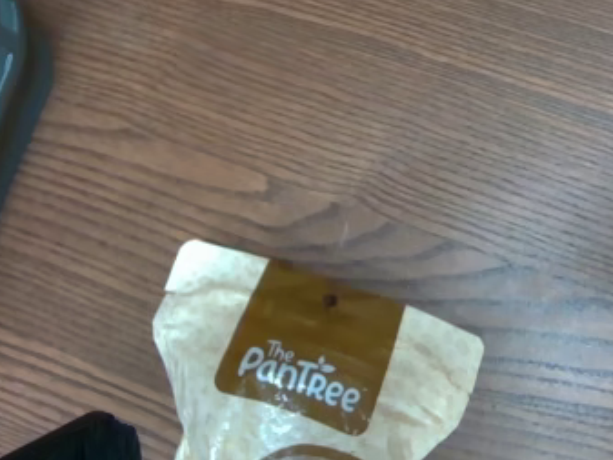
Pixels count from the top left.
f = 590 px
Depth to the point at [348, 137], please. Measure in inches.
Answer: I'd say 12.3 in.
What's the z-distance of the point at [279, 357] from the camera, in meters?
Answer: The point at [279, 357] sits about 0.259 m away.
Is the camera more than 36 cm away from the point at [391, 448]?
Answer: No.
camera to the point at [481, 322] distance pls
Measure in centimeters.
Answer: Roughly 28.4 cm from the viewpoint.
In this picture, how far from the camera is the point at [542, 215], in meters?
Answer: It's about 0.284 m away.
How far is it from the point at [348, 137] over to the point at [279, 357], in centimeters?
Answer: About 12.1 cm, straight-line.
